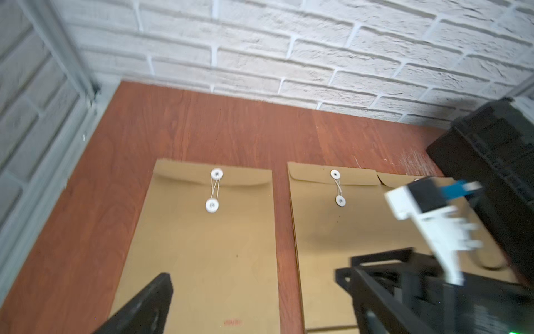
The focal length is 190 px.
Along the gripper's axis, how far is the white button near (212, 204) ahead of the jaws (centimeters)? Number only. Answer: 22.8
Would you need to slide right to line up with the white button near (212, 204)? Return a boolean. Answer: False
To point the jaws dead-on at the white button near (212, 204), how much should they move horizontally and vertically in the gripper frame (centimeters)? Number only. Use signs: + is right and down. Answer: (-9.5, 12.3)
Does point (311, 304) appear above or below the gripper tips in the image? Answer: Below
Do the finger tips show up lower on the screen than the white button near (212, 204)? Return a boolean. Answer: True
